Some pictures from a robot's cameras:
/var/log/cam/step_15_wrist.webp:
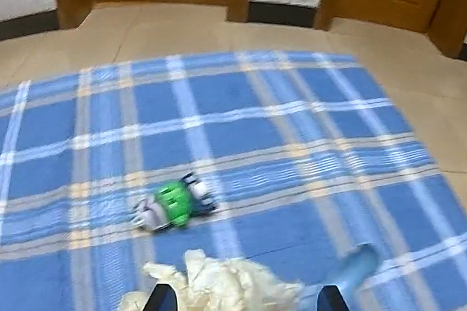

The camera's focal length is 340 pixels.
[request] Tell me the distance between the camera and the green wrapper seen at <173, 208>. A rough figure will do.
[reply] The range from the camera to the green wrapper seen at <173, 208> is 186 mm.
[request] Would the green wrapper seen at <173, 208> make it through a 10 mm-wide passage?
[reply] Nope
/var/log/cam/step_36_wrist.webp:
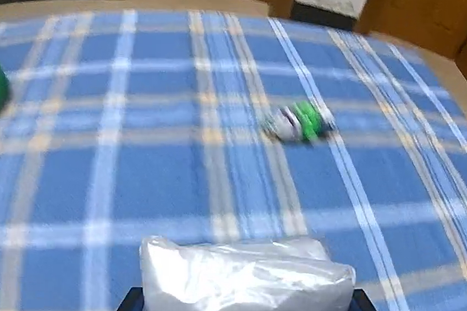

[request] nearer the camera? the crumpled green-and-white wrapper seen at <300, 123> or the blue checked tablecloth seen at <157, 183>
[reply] When the crumpled green-and-white wrapper seen at <300, 123> and the blue checked tablecloth seen at <157, 183> are compared by distance to the camera, the closer is the blue checked tablecloth.
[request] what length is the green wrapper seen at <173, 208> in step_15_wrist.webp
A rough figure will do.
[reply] The overall length of the green wrapper seen at <173, 208> in step_15_wrist.webp works out to 49 mm.
